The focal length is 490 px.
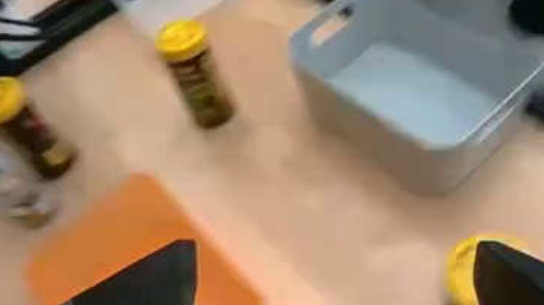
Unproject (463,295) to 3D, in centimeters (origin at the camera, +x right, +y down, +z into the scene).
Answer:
(10.4, 7.8, 25.8)

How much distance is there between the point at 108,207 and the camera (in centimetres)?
40.6

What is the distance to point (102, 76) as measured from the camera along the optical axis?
0.62 metres

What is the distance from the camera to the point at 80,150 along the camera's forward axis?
546mm

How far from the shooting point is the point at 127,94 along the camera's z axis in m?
0.58

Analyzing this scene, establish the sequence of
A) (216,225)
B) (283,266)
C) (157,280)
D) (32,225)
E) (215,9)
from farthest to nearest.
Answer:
(215,9) → (32,225) → (216,225) → (283,266) → (157,280)

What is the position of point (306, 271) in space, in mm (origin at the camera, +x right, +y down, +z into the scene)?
(28, 98, 401)

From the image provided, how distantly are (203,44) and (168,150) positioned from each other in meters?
0.13

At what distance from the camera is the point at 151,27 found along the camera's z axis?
0.62 meters

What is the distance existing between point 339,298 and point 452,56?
0.837ft

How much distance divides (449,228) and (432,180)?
43 mm

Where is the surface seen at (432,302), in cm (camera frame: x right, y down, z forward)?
(12.2, 11.4, 36.2)

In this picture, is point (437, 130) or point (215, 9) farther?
point (215, 9)

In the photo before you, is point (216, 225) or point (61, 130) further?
point (61, 130)

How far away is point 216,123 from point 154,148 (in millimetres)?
72

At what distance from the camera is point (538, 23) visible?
158.9 cm

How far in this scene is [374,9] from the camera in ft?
1.62

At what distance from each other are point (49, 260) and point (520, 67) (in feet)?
1.39

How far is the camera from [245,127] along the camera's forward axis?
0.51 metres

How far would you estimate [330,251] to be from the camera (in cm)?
40.6

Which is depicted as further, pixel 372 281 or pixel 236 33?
pixel 236 33

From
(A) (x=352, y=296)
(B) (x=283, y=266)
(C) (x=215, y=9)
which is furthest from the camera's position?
(C) (x=215, y=9)

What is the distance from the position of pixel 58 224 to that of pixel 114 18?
32.0cm
